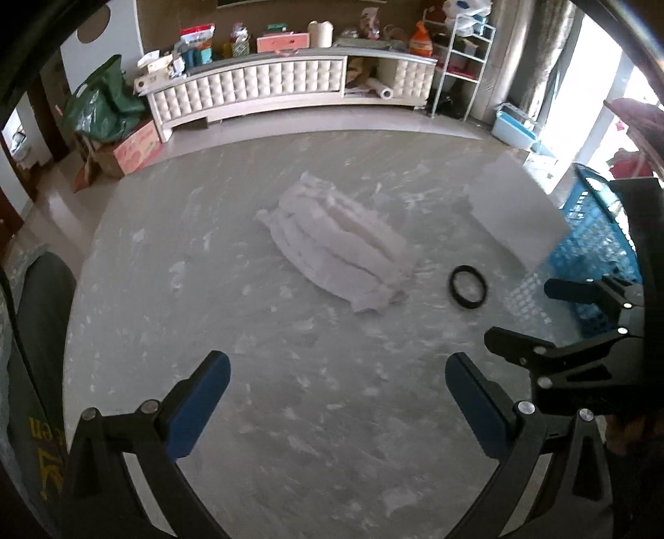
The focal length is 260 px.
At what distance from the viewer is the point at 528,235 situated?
0.779ft

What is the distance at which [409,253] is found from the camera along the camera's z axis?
0.235 m

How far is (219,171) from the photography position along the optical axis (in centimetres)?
30.4

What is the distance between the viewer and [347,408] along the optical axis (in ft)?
0.574

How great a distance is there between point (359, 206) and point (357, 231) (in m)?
0.044

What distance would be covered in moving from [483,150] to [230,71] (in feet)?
4.235

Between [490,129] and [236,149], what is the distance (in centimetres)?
192.7

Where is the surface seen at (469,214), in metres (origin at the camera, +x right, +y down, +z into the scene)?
(0.172, -0.081, 0.288)

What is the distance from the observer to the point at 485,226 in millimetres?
276

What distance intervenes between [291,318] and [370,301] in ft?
0.223

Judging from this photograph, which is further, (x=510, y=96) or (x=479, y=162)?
(x=510, y=96)

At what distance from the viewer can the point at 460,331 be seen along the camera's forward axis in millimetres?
210

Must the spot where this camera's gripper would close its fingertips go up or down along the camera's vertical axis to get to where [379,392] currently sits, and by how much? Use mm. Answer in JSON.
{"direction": "down", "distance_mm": 54}

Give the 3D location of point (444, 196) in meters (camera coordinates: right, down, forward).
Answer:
(0.144, -0.107, 0.301)

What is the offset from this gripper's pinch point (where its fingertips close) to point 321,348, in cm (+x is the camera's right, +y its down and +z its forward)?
(-1.1, 2.1, 6.8)

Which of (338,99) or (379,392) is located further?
(338,99)

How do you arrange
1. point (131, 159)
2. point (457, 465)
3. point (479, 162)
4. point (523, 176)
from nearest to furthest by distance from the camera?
1. point (457, 465)
2. point (523, 176)
3. point (479, 162)
4. point (131, 159)

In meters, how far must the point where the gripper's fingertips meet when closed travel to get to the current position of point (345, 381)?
0.072

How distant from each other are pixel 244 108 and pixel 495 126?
1.673 m

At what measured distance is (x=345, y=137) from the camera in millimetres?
358

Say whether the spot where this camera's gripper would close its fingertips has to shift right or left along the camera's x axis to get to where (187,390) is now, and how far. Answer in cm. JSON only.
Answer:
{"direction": "left", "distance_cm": 5.2}

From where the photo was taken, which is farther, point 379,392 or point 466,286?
point 466,286

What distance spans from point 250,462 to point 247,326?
0.114 m

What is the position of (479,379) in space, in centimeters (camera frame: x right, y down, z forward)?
(5.3, 3.8, 7.8)

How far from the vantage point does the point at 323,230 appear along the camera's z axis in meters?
0.226

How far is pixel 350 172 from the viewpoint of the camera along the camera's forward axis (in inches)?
12.22

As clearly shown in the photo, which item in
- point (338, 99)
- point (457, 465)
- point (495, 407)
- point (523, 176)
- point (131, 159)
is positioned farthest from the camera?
point (338, 99)
